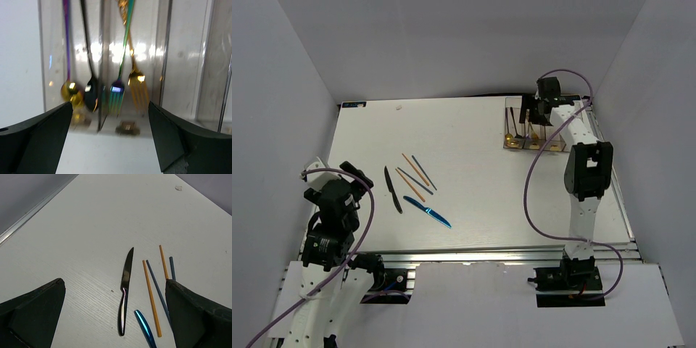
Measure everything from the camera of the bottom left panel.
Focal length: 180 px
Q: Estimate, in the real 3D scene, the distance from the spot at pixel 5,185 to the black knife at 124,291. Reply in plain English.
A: It's about 13.2 inches.
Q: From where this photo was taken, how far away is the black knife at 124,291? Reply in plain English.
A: Its depth is about 16.7 inches.
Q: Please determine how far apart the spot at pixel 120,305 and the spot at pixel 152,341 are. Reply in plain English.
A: That's roughly 4.1 inches.
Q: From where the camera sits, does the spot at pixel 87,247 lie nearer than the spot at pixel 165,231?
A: yes
